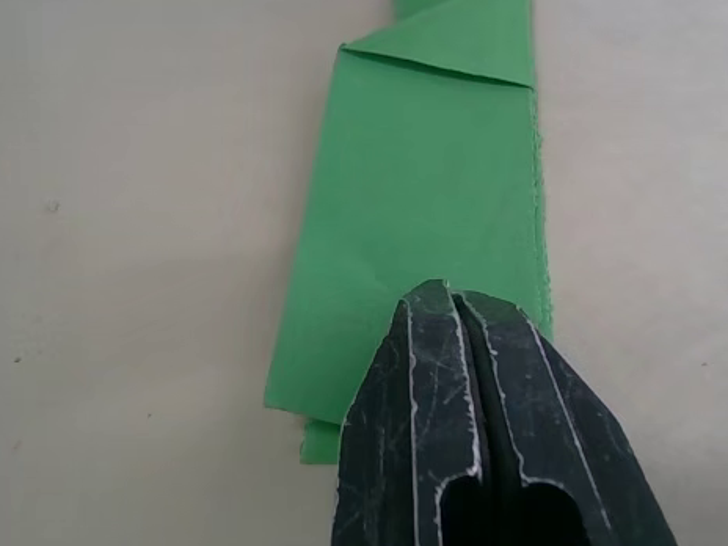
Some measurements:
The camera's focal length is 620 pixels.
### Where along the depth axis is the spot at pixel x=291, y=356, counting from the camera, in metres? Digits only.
0.100

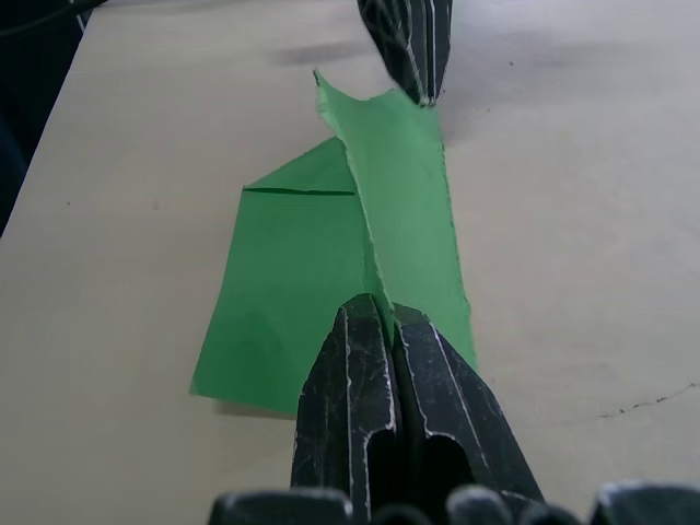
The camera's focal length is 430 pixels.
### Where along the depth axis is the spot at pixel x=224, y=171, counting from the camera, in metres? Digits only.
0.167

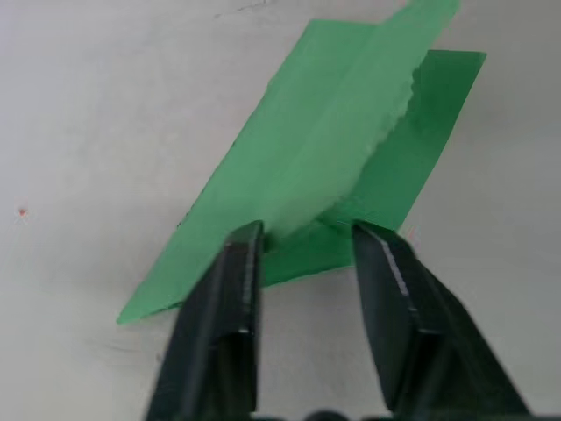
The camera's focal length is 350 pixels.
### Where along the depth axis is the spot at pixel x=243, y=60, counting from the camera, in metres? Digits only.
0.161

